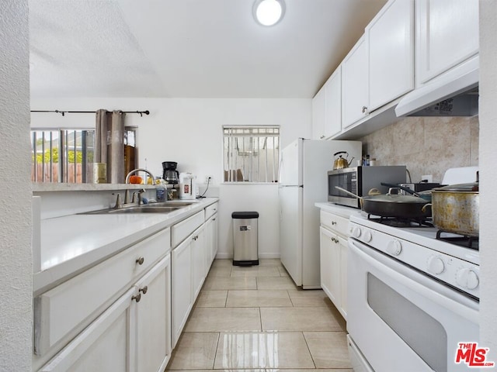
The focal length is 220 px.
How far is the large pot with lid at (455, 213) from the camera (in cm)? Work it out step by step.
Endpoints: (464, 183), (464, 236)
True size ≈ 15.8 cm
Apparent size = 236 − 183 = 53 px
Distance = focal length × true size / apparent size = 220 × 15.8 / 53 = 65.6 cm
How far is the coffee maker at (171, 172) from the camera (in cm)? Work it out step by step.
Endpoints: (170, 161), (170, 183)
True size ≈ 33.2 cm
Apparent size = 183 − 161 = 22 px
Distance = focal length × true size / apparent size = 220 × 33.2 / 22 = 332.0 cm
